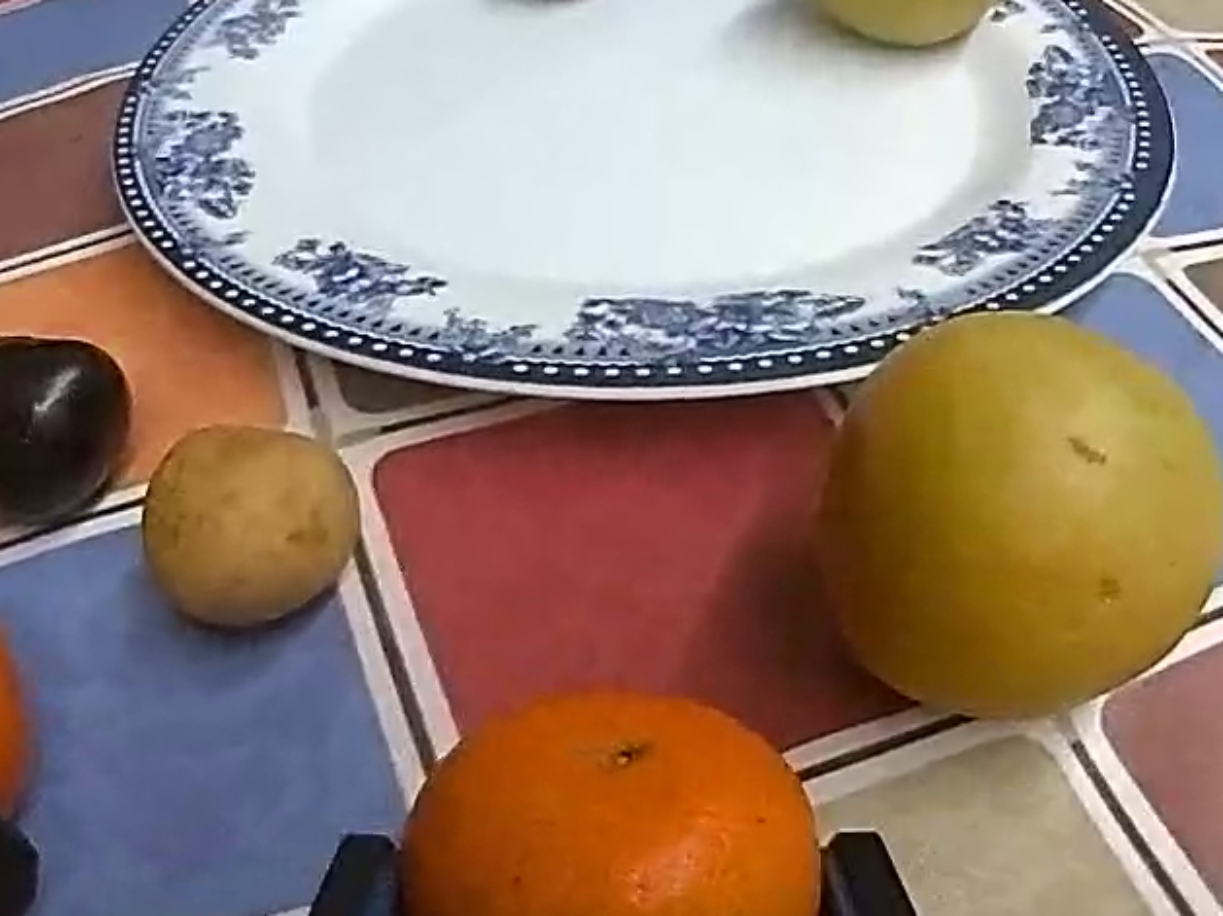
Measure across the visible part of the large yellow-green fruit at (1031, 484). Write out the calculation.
Physical size ~ 4.4 cm
Endpoints: (985, 714), (1064, 321)
Apparent size = sqrt((1064 - 985)**2 + (714 - 321)**2) = 401 px
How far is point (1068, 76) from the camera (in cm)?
23.0
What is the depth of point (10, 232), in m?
0.22
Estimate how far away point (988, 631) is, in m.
0.12
